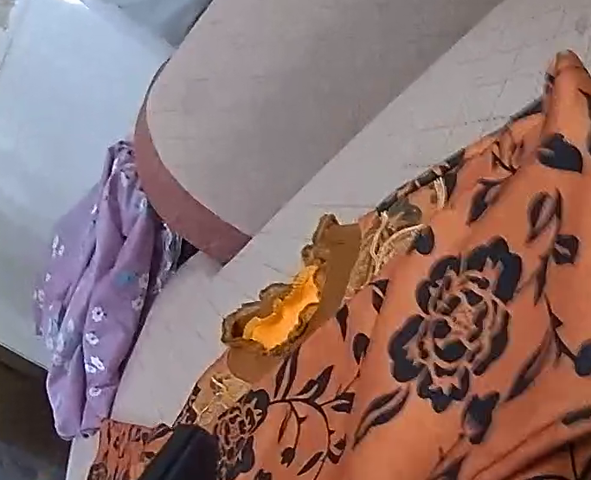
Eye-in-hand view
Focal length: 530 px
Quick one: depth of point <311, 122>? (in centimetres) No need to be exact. 57
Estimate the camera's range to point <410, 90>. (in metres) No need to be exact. 0.49
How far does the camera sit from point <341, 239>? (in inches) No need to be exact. 15
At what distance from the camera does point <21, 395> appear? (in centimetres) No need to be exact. 129
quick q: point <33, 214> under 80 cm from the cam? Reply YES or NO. NO
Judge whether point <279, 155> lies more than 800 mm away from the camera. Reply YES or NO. NO
